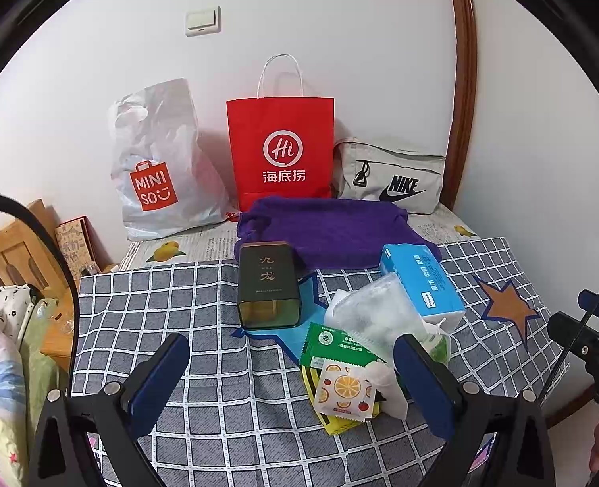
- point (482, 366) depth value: 9 inches
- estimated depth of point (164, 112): 14 inches
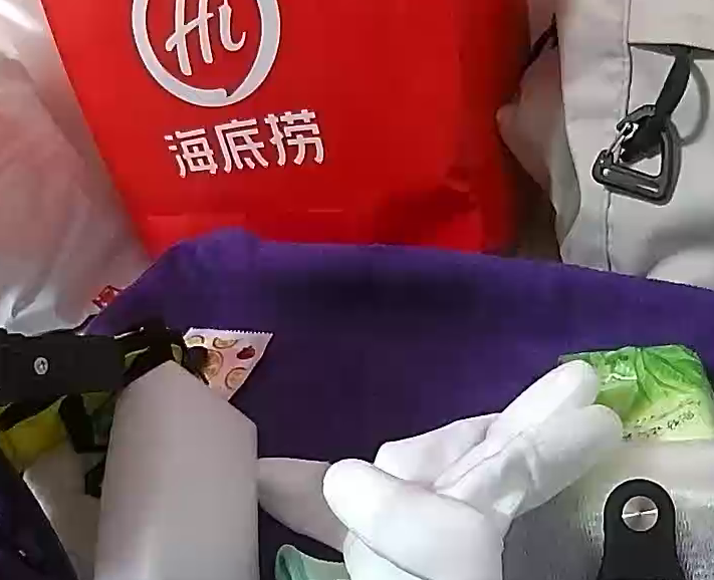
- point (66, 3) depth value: 11 inches
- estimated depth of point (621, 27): 9 inches
